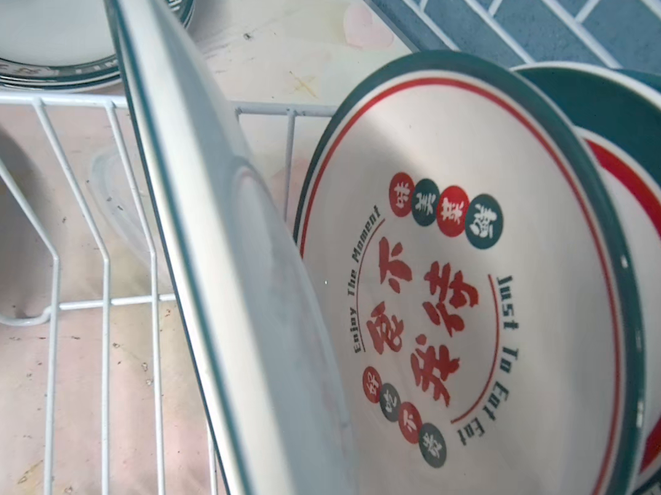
Between the spot at pixel (548,342) and the spot at pixel (32,393), the nearer to the camera turns out to be the spot at pixel (548,342).
Looking through the camera, the spot at pixel (610,161) is about 5.9in away.
The actual distance between the spot at pixel (399,126) and the spot at pixel (32,393) is close to 9.4in.
